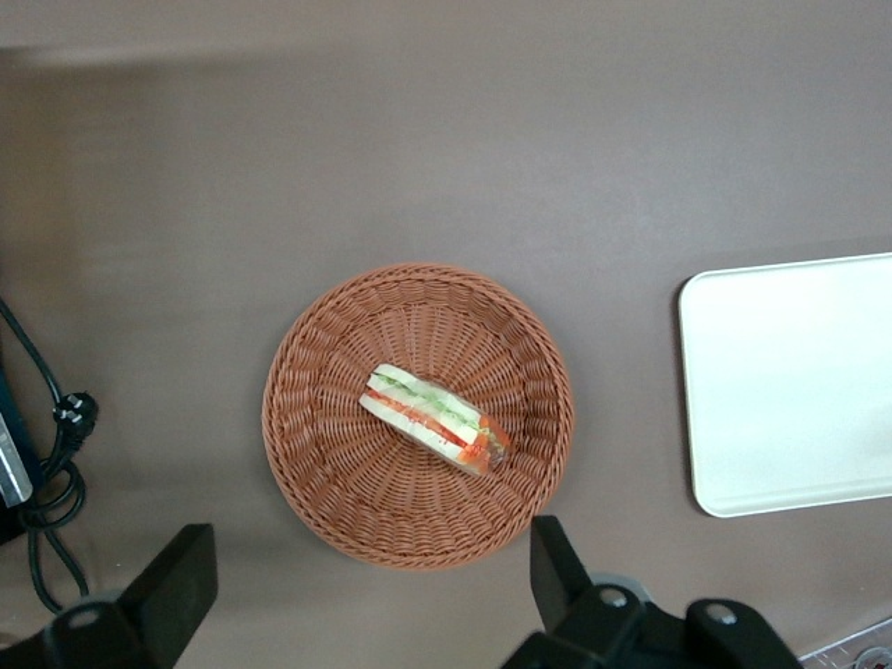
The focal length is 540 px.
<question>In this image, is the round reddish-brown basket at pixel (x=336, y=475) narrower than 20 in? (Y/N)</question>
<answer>Y</answer>
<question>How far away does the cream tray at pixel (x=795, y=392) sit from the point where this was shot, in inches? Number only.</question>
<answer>22.9</answer>
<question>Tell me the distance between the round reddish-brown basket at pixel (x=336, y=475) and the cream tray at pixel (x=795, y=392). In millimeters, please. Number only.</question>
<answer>498</answer>
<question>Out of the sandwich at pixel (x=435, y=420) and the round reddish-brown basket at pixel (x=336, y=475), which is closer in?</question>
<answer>sandwich</answer>
